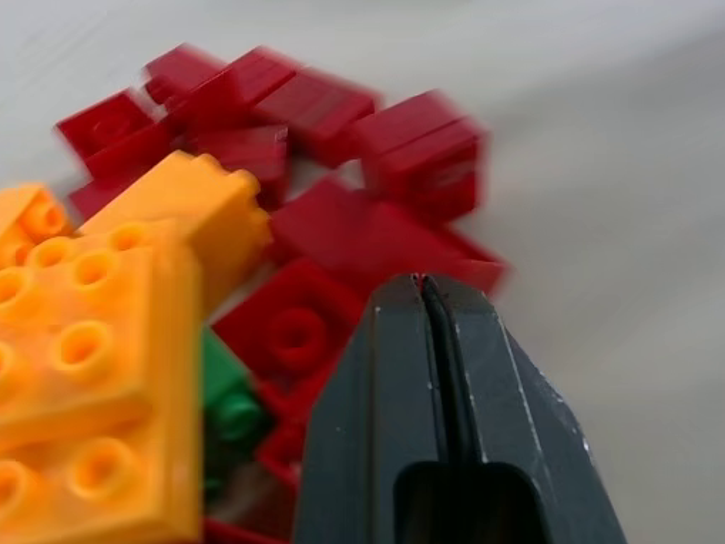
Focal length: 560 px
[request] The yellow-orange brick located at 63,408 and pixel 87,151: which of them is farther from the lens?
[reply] Pixel 87,151
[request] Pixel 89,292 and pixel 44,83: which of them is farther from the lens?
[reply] Pixel 44,83
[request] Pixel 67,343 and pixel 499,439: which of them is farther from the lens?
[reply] Pixel 67,343
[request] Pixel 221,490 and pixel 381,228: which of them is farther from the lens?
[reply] Pixel 381,228
